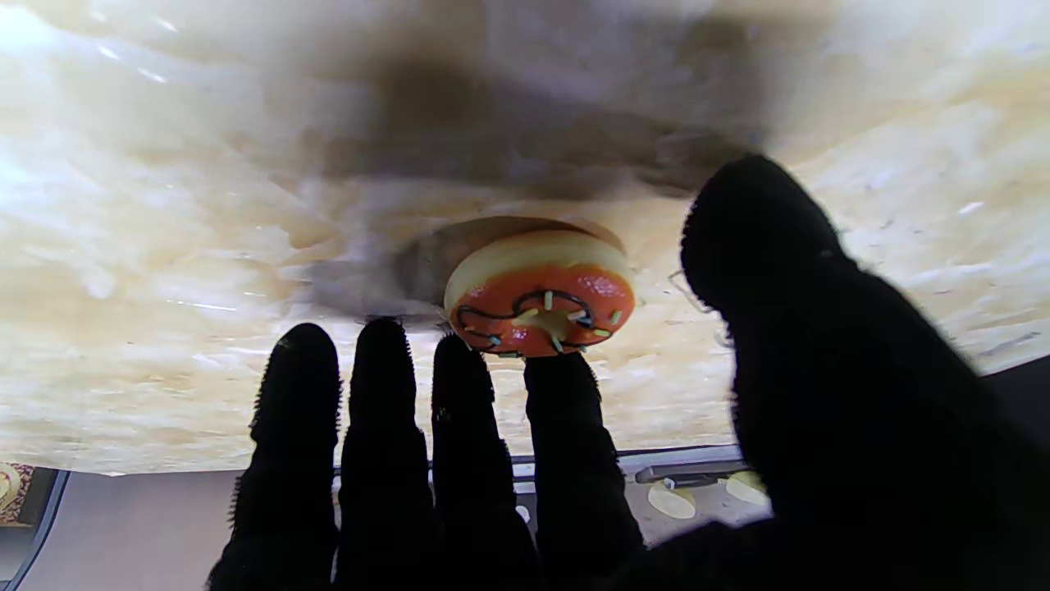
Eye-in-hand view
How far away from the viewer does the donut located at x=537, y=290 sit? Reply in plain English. The donut located at x=537, y=290 lies at roughly 10.6 centimeters from the camera.
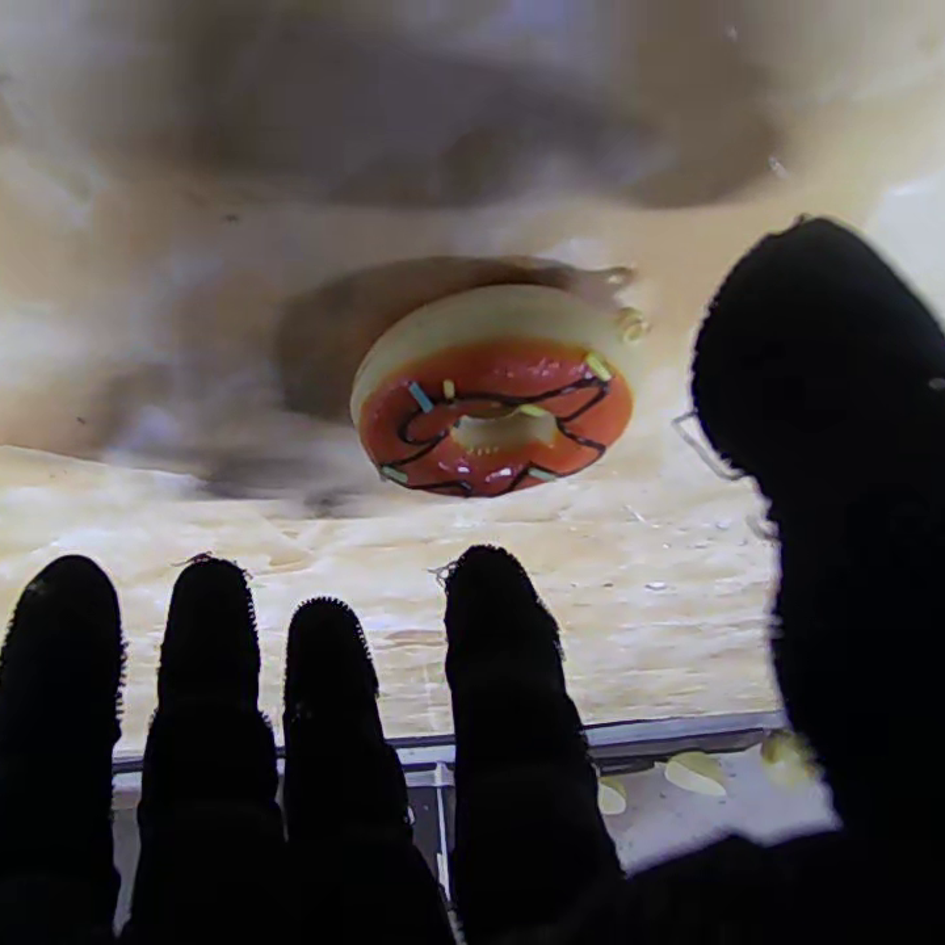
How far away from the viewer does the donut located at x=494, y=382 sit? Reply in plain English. The donut located at x=494, y=382 lies at roughly 11.1 centimeters from the camera.
